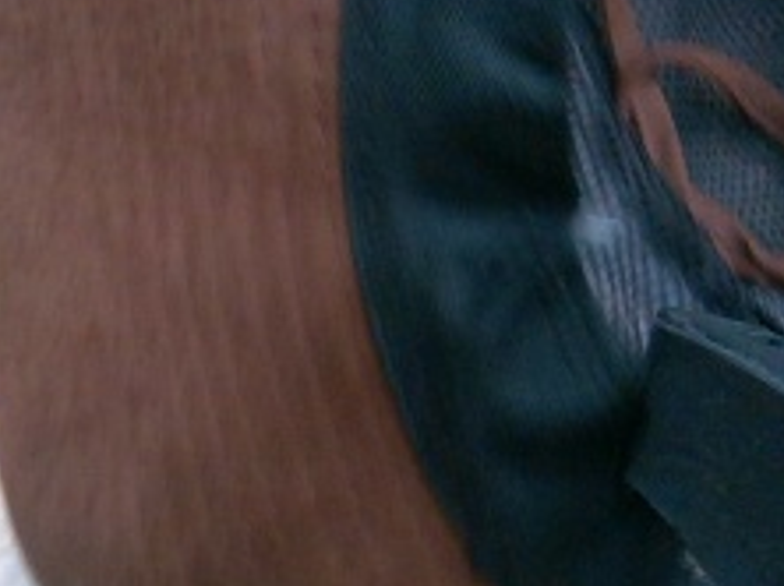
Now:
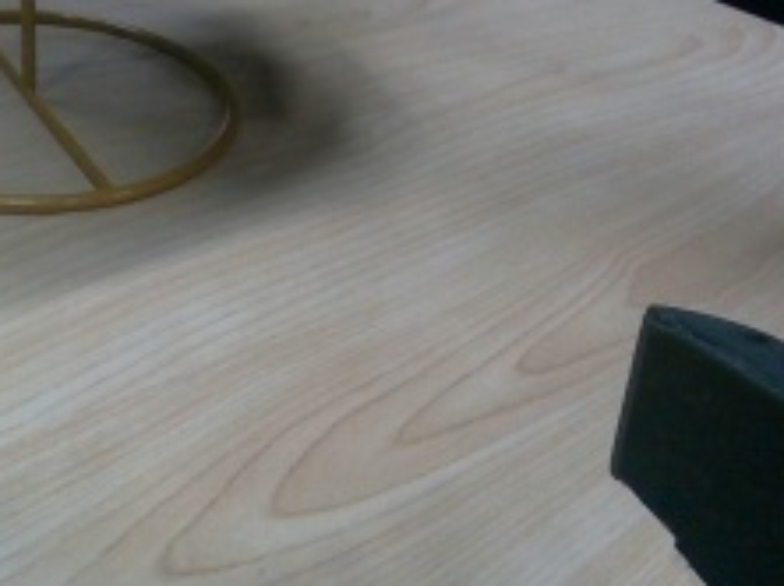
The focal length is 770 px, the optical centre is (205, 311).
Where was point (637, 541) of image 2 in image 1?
out of view
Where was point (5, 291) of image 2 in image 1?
out of view
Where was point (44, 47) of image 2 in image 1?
out of view
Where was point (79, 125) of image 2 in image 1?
out of view
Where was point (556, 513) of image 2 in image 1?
out of view
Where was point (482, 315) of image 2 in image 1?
out of view
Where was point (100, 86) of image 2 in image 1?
out of view
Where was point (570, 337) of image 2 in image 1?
out of view
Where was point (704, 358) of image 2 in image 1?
on the gripper
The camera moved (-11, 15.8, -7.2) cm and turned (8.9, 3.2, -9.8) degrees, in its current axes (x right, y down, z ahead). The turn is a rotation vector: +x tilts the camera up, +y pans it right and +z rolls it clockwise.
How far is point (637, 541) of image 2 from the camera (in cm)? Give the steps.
Match in image 1: out of view, so can't triangulate
Depth by eye: about 17.2 cm
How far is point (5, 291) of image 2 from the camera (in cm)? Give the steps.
Match in image 1: out of view, so can't triangulate
Depth by eye: about 21.3 cm
